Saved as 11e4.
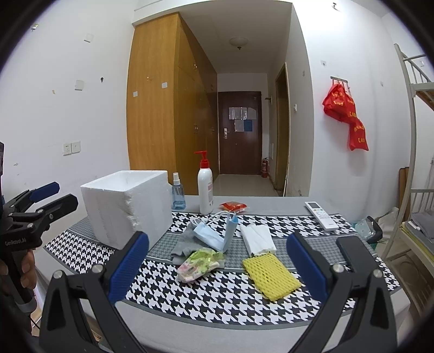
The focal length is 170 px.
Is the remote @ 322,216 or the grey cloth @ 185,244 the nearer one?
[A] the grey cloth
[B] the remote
A
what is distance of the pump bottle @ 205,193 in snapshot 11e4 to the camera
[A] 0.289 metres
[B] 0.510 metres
B
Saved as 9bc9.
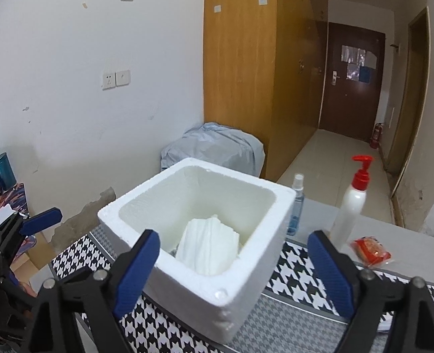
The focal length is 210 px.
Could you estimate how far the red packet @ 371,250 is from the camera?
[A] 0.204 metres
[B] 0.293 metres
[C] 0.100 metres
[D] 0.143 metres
B
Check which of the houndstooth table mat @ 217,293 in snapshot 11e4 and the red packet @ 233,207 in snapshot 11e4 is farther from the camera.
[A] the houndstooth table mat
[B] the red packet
B
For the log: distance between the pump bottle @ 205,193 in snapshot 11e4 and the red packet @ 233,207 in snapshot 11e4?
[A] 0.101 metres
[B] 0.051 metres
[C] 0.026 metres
A
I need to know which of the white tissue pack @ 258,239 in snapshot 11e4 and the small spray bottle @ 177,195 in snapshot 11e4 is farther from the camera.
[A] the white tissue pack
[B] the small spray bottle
B
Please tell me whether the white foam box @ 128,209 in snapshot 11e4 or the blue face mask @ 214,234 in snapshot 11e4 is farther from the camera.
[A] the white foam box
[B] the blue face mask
B
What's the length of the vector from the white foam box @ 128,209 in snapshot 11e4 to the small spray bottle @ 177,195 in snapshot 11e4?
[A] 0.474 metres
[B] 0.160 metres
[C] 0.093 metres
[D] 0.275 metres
D
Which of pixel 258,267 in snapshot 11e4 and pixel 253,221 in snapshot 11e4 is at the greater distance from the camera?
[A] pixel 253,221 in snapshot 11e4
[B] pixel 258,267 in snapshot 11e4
A
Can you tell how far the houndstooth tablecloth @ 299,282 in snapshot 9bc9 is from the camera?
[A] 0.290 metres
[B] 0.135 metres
A
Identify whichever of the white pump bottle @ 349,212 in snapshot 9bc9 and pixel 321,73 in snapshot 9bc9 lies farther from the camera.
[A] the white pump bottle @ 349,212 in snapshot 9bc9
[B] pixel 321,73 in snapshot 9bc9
B
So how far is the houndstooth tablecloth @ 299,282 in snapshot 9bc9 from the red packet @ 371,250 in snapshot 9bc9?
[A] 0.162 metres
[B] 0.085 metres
A
